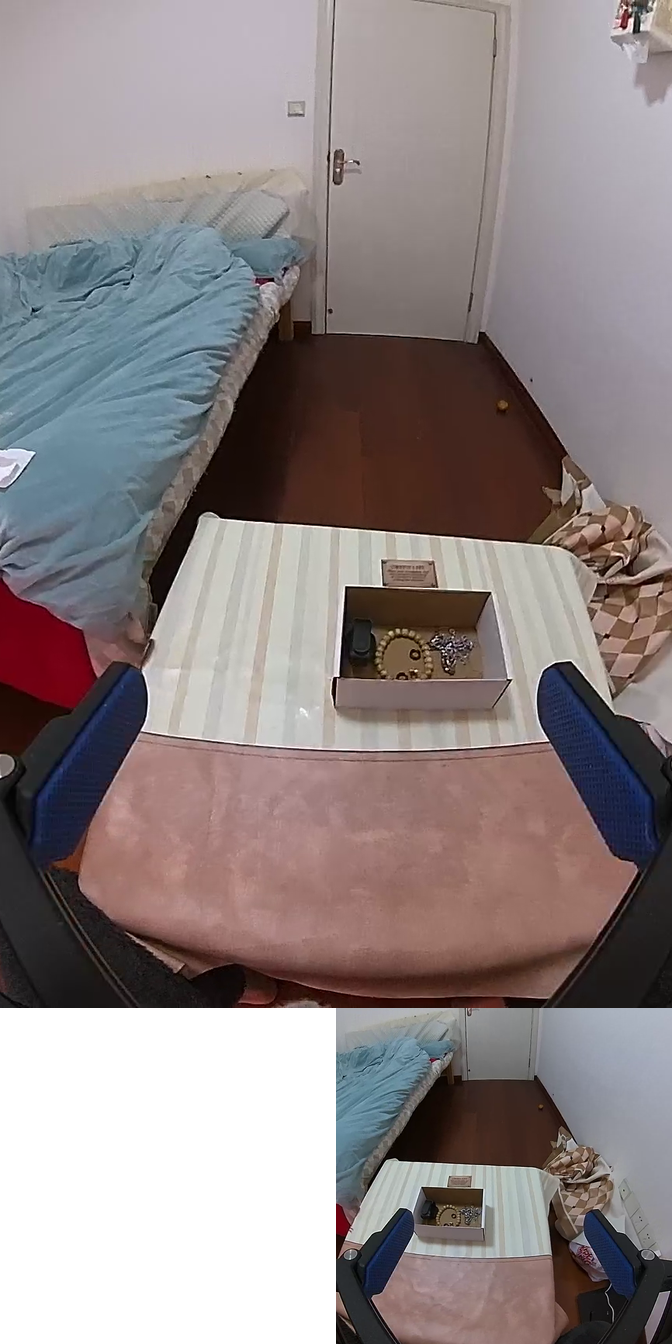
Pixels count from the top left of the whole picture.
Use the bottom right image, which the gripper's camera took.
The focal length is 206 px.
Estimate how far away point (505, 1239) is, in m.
0.491
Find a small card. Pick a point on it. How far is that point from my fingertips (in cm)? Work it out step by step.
Where the fingertips would meet: pixel (499, 1208), depth ≈ 12.9 cm
Small card: pixel (461, 1181), depth ≈ 64.1 cm
Ahead = object depth - fingertip depth = 64.1 - 12.9 = 51.2 cm
Right of the fingertips ≈ -12.0 cm
Down from the fingertips ≈ 5.7 cm
Total distance = √(ahead² + right² + down²) = √(51.2² + (-12.0)² + 5.7²) = 52.9 cm
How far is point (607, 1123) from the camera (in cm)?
98.8
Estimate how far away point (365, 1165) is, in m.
0.680
